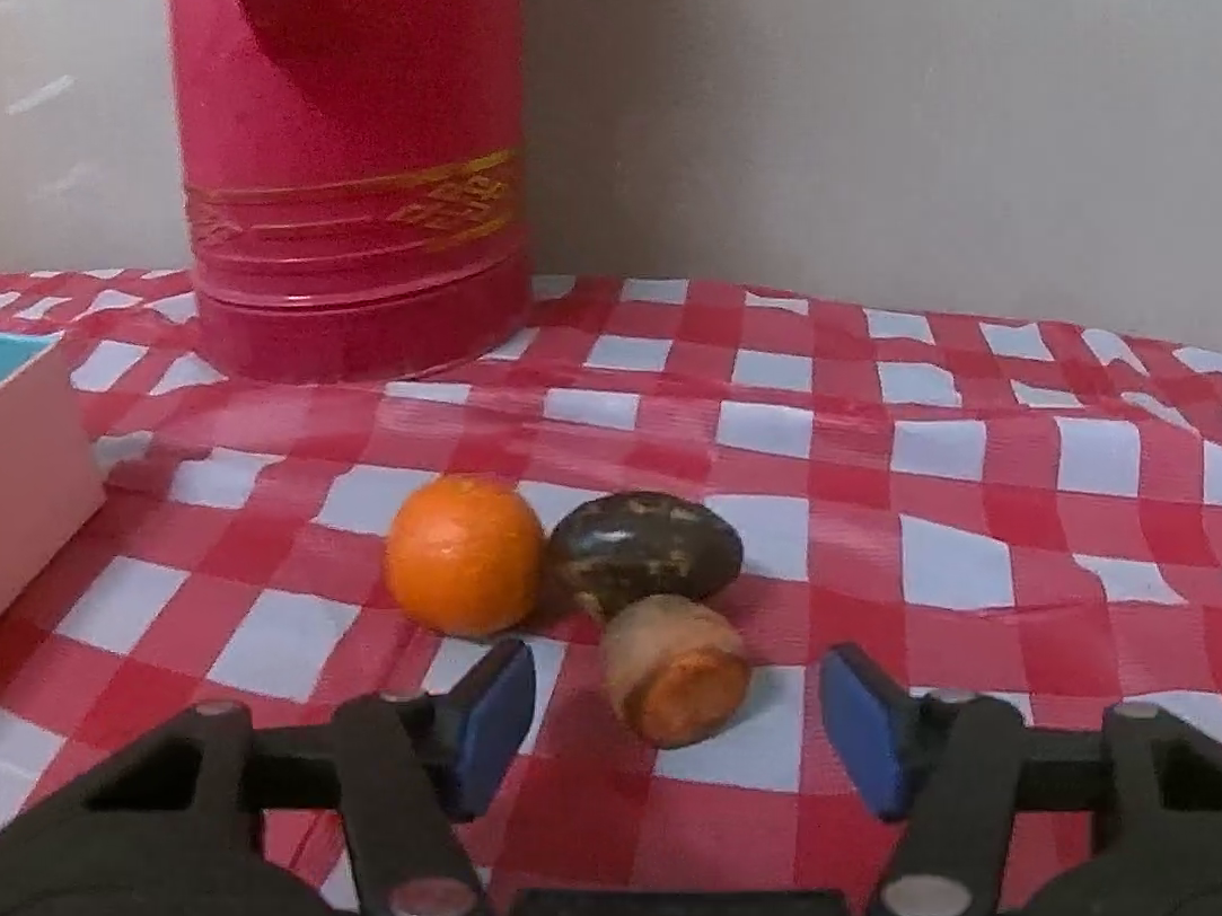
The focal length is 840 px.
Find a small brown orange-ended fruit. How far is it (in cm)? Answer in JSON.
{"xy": [676, 660], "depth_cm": 16.4}
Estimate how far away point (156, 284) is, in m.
0.390
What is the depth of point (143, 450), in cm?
25.4
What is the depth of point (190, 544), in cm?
21.9
